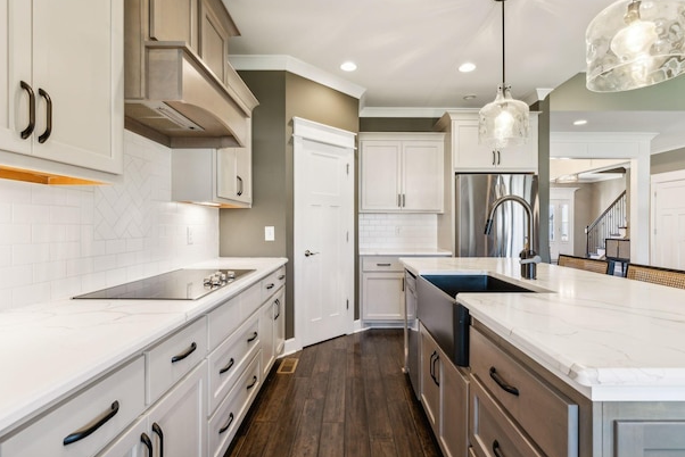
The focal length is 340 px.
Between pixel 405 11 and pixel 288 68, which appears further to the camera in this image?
pixel 288 68

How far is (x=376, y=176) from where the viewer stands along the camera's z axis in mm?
4034

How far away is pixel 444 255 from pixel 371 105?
2050 mm

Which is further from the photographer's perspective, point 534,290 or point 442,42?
point 442,42

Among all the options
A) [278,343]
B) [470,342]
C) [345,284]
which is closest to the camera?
[470,342]

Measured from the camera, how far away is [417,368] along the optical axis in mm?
2142

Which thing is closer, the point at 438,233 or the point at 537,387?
the point at 537,387

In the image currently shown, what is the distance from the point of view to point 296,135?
122 inches

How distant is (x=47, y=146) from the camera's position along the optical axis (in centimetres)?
93

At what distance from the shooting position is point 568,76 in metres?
3.38

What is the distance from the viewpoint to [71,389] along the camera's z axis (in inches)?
26.8

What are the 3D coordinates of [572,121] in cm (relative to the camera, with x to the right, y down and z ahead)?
(292, -136, 420)

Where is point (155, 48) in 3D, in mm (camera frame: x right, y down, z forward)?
(-778, -751, 1431)

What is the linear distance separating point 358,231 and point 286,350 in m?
1.65

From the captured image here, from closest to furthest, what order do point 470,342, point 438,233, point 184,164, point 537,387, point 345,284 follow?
point 537,387, point 470,342, point 184,164, point 345,284, point 438,233

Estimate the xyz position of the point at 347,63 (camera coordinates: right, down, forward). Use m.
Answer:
(0.05, -1.54, 3.14)

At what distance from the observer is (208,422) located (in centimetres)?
141

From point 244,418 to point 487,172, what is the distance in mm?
3322

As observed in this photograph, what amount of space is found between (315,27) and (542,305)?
8.24 feet

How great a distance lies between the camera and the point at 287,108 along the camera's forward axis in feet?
10.1

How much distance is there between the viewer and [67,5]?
1.02 m

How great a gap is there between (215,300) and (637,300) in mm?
1548

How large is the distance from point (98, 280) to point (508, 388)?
5.78ft
